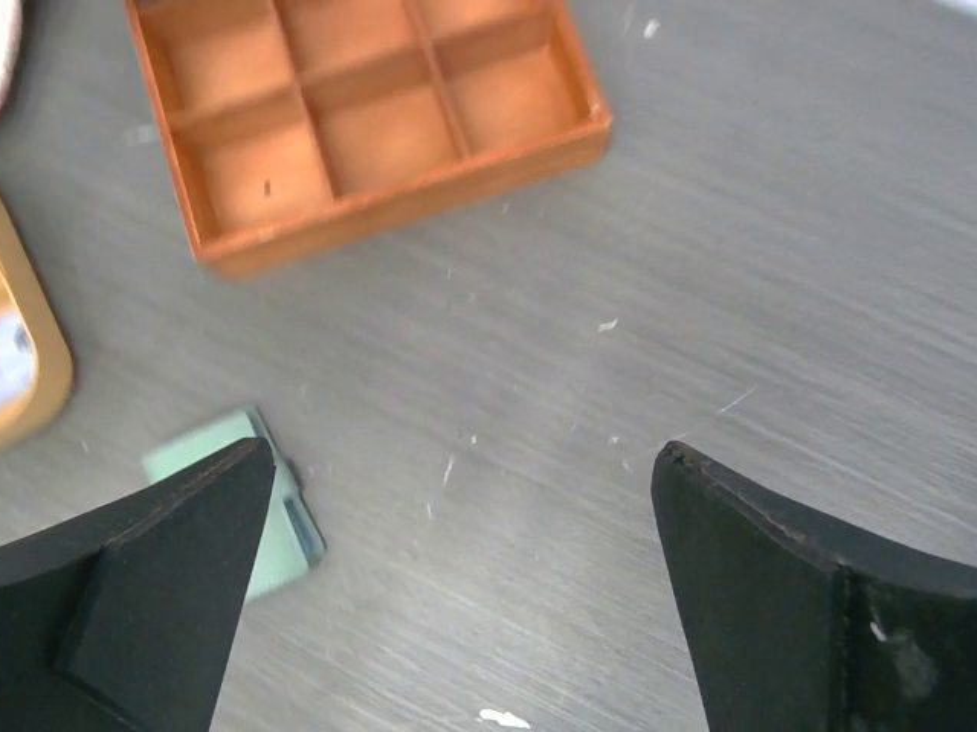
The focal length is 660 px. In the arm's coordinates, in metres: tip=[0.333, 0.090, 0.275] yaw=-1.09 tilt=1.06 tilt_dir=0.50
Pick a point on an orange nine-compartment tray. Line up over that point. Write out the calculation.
Orange nine-compartment tray: pixel (357, 113)
Spot straight below the gripper: (473, 482)
Gap right in the image ~ -0.078 m
Gap up in the image ~ 0.244 m
Image right, in the arm's axes = (cos(yaw), sin(yaw)) = (cos(-1.09), sin(-1.09)) = (0.462, -0.887)
Image up, in the arm's axes = (-sin(yaw), cos(yaw)) = (0.887, 0.462)
Move = gap right * image right + gap up * image up = -0.078 * (0.462, -0.887) + 0.244 * (0.887, 0.462) = (0.180, 0.182) m
Goal = tip + move = (0.333, 0.090) + (0.180, 0.182) = (0.513, 0.272) m
Distance to move = sqrt(0.180**2 + 0.182**2) = 0.256 m
Already lined up (within 0.02 m)? 0.256 >= 0.02, so no
